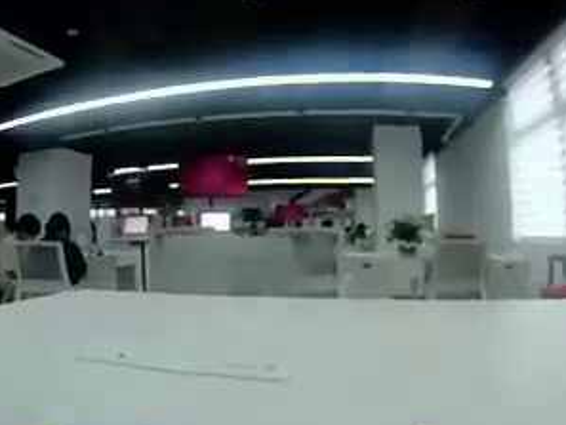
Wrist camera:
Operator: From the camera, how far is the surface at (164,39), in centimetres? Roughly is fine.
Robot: The camera is 330 cm from the surface at (164,39).
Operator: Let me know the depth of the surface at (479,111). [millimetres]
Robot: Roughly 5035 mm.
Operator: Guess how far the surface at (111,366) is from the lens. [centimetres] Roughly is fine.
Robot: It's about 44 cm away.
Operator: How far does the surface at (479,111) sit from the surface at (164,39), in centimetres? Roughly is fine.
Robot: It comes to 411 cm.
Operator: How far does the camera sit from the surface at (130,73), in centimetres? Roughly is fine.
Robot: The depth is 384 cm.
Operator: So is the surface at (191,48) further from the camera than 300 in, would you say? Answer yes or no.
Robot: no
